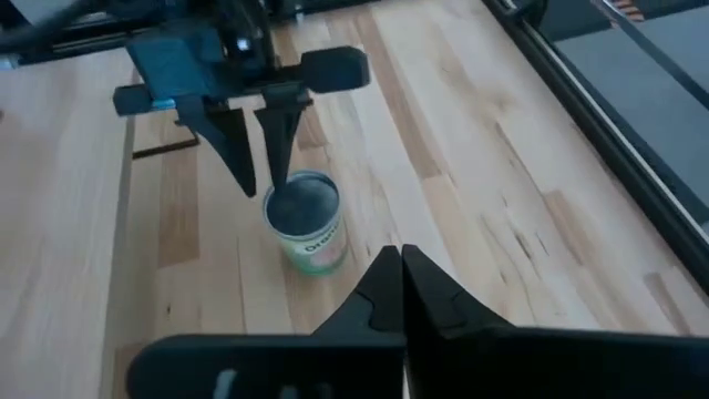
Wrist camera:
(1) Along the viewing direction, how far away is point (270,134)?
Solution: 0.27 m
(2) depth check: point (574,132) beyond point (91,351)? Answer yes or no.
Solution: yes
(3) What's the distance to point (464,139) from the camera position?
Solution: 0.47 m
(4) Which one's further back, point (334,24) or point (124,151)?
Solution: point (334,24)
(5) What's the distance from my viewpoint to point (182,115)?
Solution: 0.26 m
